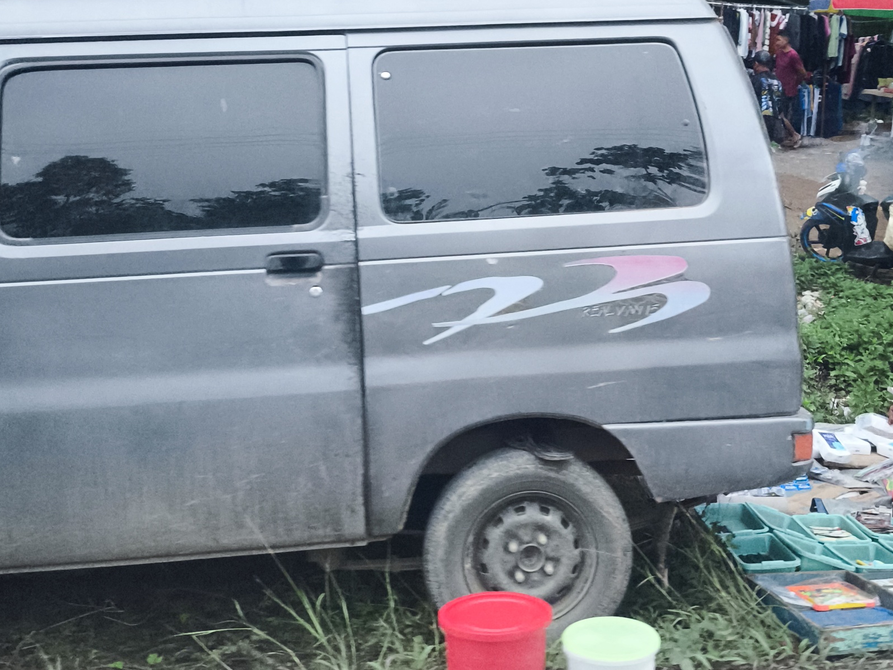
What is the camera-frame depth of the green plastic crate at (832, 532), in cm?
471.9
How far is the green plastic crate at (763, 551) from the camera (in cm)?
439.1
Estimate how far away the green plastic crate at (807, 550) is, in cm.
431.2
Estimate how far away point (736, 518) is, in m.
4.660
